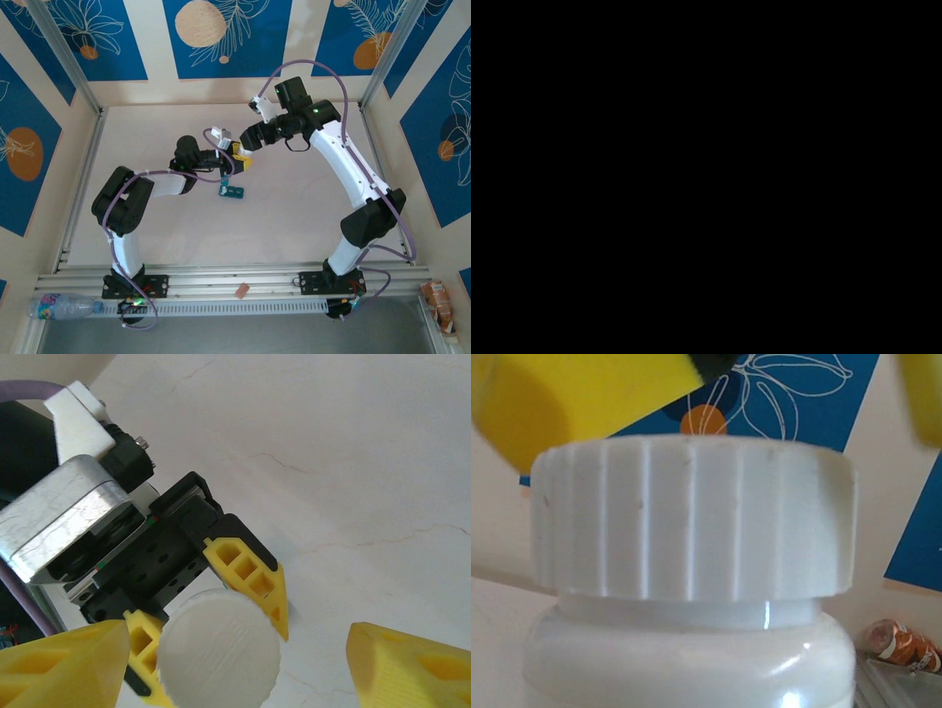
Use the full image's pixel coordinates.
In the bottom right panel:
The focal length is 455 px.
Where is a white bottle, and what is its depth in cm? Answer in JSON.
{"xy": [682, 702], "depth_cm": 5.3}
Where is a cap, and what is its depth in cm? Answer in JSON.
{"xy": [689, 518], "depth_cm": 5.4}
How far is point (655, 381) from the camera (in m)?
0.118
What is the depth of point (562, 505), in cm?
6.0
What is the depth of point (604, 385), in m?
0.106
